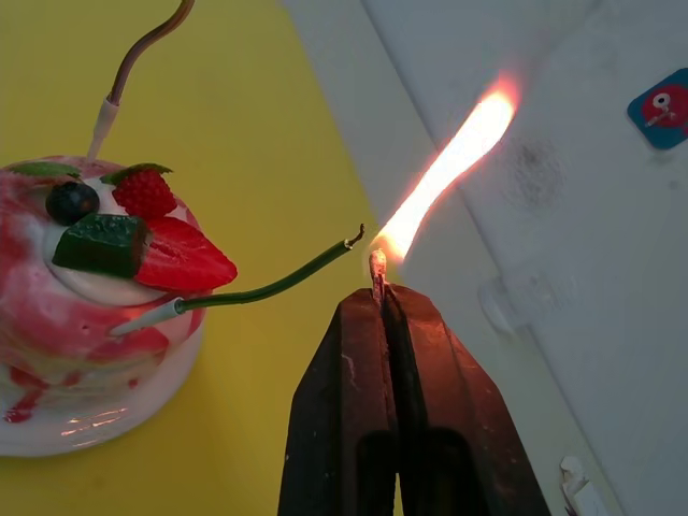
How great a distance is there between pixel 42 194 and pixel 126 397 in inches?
3.40

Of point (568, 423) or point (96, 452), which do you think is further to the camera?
point (568, 423)

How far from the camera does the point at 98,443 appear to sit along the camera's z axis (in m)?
0.164

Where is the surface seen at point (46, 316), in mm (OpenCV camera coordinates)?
(-88, 18, 124)

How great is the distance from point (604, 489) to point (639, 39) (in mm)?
547

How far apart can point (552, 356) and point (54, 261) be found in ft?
1.901

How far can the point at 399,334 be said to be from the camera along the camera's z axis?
0.250 feet

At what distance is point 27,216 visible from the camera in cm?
13.0

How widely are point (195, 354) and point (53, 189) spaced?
0.343 feet

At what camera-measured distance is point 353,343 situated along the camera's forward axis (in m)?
0.072

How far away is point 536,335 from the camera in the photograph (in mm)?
568

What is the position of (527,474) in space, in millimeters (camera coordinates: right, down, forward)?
(25, 30, 57)

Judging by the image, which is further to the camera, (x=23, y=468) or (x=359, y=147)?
(x=359, y=147)

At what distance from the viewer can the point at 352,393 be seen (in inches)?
2.46

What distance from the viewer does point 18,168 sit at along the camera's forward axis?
5.41 inches

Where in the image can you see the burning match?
[376,264]

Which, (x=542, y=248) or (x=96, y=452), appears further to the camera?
(x=542, y=248)

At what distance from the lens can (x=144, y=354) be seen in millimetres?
142
